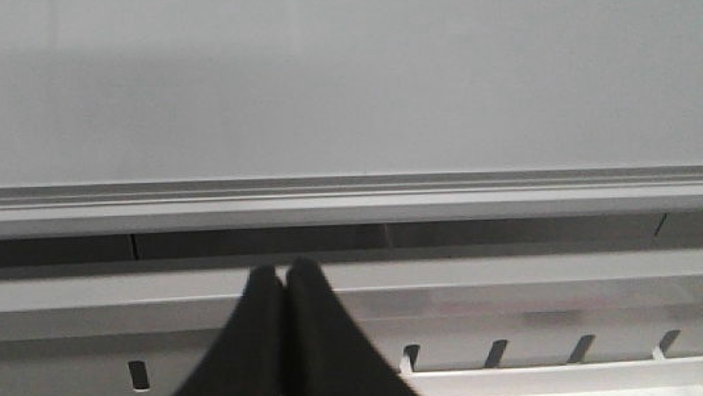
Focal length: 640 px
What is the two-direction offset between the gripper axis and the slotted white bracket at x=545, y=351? 5 inches to the right; 5 inches down.
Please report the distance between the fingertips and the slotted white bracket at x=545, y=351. 9 inches.
